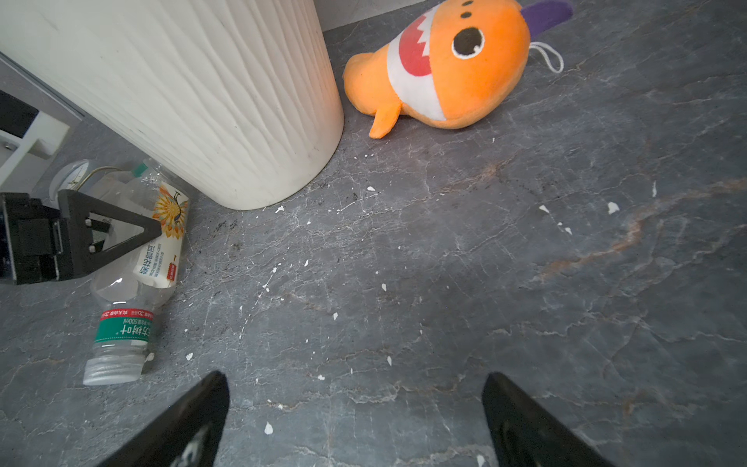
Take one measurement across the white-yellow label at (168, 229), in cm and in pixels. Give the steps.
Actual size ≈ 11.1 cm
Endpoints: (151, 285), (181, 192)
Size in pixels = √((181 − 151)² + (285 − 192)²) = 98 px
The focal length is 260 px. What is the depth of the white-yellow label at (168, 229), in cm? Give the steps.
Depth = focal length × actual size / size in pixels = 260 × 11.1 / 98 = 29.4 cm
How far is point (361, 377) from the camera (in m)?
0.21
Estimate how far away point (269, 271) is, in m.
0.28
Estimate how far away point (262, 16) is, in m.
0.19
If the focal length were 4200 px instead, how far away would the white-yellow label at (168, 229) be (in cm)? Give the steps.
Depth = focal length × actual size / size in pixels = 4200 × 11.1 / 98 = 475.7 cm
